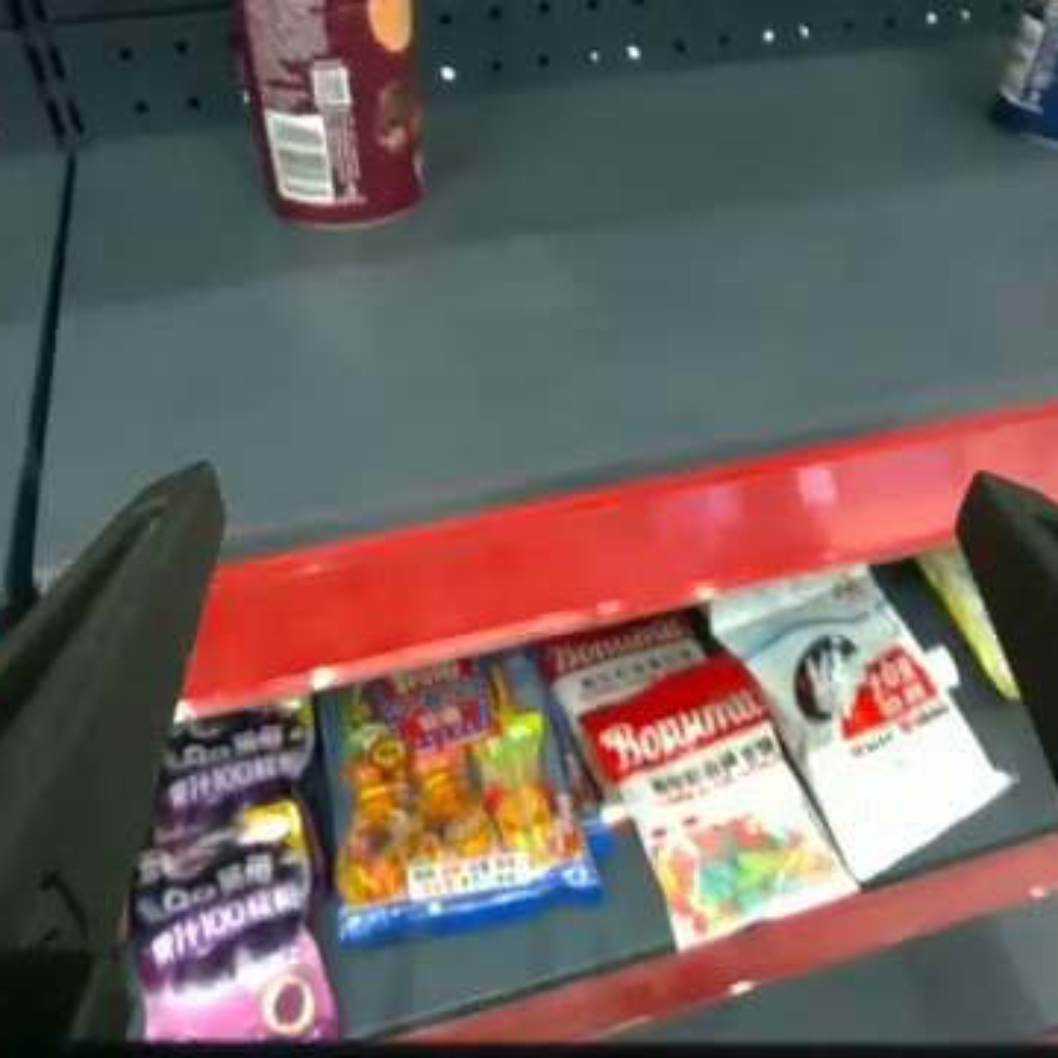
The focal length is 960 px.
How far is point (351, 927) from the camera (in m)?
0.579
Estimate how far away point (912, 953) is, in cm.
96.7
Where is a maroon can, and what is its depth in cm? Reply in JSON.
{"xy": [327, 54], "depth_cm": 33.7}
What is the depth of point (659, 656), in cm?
70.0
